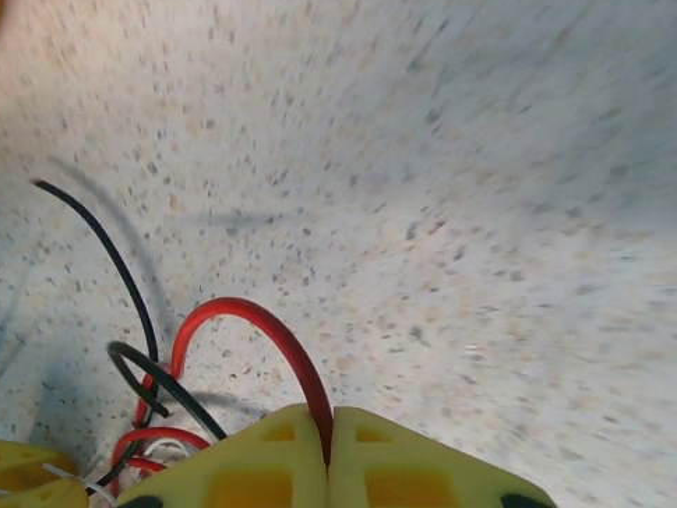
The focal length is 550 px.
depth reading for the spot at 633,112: 155 millimetres
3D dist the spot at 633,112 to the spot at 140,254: 169 millimetres
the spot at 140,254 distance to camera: 202 millimetres
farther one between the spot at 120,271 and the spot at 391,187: The spot at 120,271
